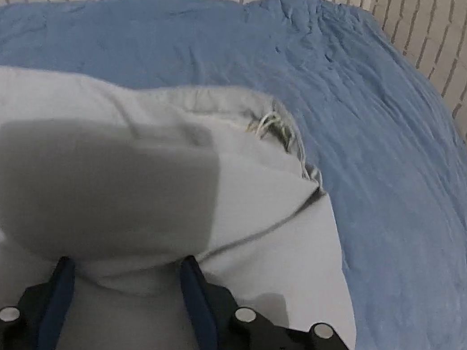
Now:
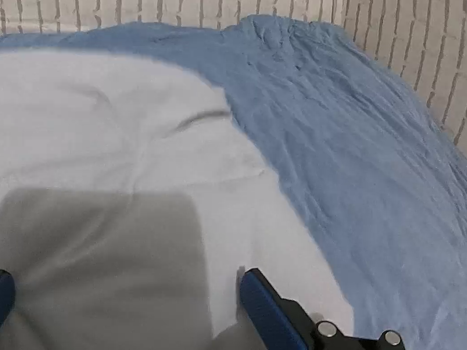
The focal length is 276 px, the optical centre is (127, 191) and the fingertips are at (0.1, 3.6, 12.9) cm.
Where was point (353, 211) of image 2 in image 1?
[372, 252]
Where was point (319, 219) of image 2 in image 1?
[342, 264]
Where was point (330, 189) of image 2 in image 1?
[355, 224]
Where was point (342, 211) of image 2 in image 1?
[363, 252]
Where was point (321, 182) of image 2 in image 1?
[348, 216]
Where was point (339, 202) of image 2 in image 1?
[362, 241]
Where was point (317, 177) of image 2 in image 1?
[345, 208]
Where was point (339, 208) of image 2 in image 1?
[360, 249]
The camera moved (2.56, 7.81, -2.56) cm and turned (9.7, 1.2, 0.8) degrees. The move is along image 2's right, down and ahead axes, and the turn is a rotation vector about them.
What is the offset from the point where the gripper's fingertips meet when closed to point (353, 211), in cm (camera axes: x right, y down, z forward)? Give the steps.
Match in image 1: (372, 252)
Lens distortion: too large to triangulate
Depth by eye ~ 22.1 cm
Right of the camera ~ 24.3 cm
Down from the camera ~ 2.2 cm
From the fingertips = (right, down, depth) - fingertips = (24.3, 2.2, 22.1) - (0.1, 3.6, 12.9) = (24.2, -1.4, 9.2) cm
Between the fingers? no
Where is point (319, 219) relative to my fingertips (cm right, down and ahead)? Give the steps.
Match in image 1: (342, 264)
Lens distortion: too large to triangulate
Depth by eye ~ 22.0 cm
Right of the camera ~ 18.7 cm
Down from the camera ~ 2.7 cm
From the fingertips = (right, down, depth) - fingertips = (18.7, 2.7, 22.0) - (0.1, 3.6, 12.9) = (18.6, -0.9, 9.1) cm
Between the fingers? no
